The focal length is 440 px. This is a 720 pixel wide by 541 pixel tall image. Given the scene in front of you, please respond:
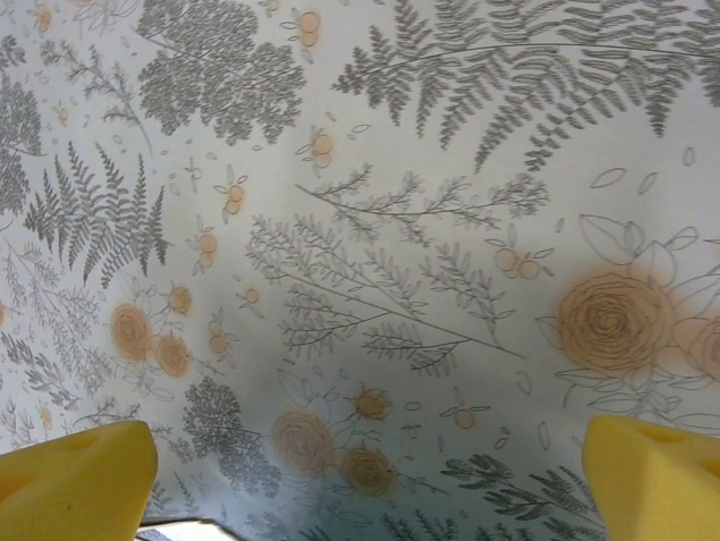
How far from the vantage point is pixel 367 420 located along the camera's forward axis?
9.06 inches

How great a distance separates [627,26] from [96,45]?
0.997 ft

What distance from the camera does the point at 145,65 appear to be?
0.885 feet

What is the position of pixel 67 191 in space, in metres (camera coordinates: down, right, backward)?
(-0.057, -0.211, -0.318)

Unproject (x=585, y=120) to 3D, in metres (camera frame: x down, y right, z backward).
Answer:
(-0.058, 0.088, -0.171)

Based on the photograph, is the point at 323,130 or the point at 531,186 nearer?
the point at 531,186

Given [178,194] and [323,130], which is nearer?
[323,130]

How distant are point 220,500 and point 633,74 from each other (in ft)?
1.049

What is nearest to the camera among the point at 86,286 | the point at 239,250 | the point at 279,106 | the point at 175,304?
the point at 279,106

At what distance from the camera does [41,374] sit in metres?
0.362

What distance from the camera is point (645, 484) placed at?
75mm

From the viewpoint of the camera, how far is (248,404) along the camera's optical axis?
0.871 ft

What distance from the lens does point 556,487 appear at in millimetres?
192

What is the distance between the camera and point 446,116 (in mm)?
194

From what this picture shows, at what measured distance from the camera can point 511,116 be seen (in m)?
0.182

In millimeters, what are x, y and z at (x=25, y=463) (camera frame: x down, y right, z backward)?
(32, -56, -73)

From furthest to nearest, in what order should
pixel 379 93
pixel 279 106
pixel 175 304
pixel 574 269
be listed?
pixel 175 304, pixel 279 106, pixel 379 93, pixel 574 269

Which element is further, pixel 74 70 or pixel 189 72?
pixel 74 70

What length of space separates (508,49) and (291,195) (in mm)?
123

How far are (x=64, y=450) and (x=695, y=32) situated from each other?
219mm

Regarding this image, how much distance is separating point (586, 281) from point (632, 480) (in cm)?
11.3

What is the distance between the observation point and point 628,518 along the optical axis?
81 mm

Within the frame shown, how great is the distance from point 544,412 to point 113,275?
11.12 inches
